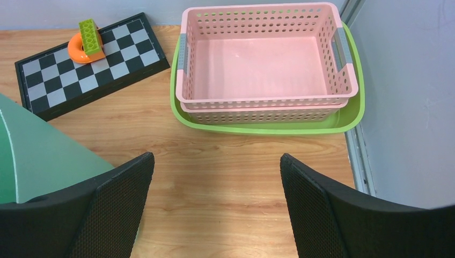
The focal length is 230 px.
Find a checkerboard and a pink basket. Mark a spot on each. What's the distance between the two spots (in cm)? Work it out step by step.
Checkerboard: pixel (57, 79), depth ≈ 50.4 cm
Pink basket: pixel (264, 55), depth ≈ 50.4 cm
Offset across the image ≈ 45.9 cm
Depth offset = 50.4 - 50.4 = 0.0 cm
Distance = √(offset across the image² + depth offset²) = √(45.9² + 0.0²) = 45.9 cm
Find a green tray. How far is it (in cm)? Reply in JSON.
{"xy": [343, 120], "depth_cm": 43.6}
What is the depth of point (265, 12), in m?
0.461
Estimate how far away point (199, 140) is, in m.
0.477
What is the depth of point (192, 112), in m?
0.405
